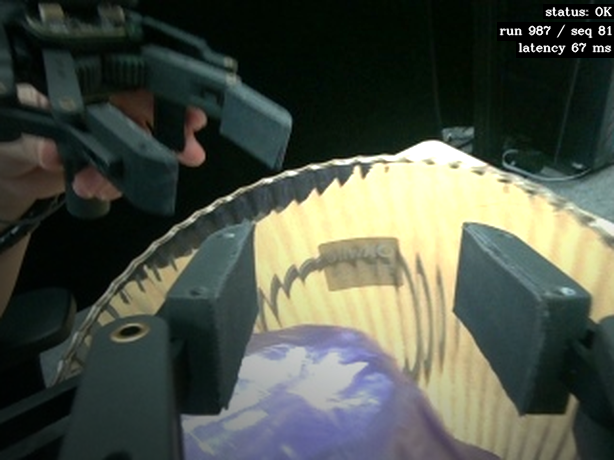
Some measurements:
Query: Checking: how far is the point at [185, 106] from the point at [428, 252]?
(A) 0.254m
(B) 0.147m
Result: B
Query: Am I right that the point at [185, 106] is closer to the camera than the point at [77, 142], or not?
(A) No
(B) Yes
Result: A
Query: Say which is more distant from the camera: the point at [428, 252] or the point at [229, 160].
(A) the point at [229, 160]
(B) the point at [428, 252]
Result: A
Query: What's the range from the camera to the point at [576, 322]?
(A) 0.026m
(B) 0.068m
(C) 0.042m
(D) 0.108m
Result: B
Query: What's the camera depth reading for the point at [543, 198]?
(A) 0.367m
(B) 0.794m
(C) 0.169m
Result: C
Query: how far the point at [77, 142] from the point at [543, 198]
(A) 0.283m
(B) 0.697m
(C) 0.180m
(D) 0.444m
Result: C
